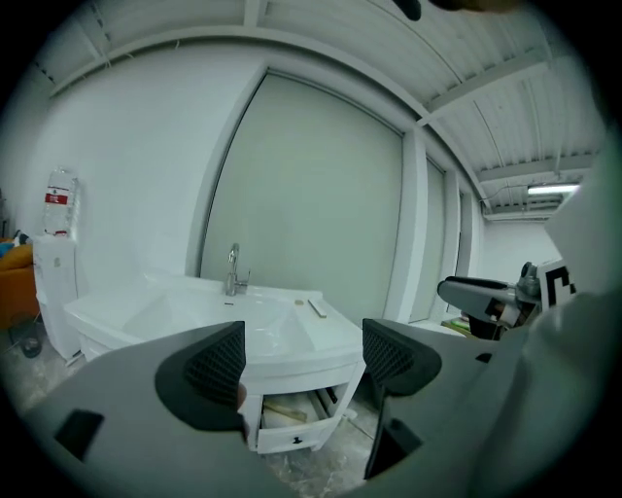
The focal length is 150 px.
Query: How much distance separates the camera from the surface at (399,252) in mm?
Result: 1244 millimetres
Query: need distance the surface at (342,248) to the surface at (444,260)
Measure in mm.
Result: 1640 millimetres
Query: what depth is the surface at (384,135) at
Measure in mm.
Result: 1191 millimetres
Query: Kindly provide the distance between the surface at (334,148) and the surface at (384,135). Measure in mm.
Result: 708 millimetres
Query: Please tell me the depth of the surface at (252,244) as seen from the camera. Measure in mm.
Result: 868 millimetres
Query: Is the surface at (234,203) further away from the camera than the surface at (342,248)?
Result: no
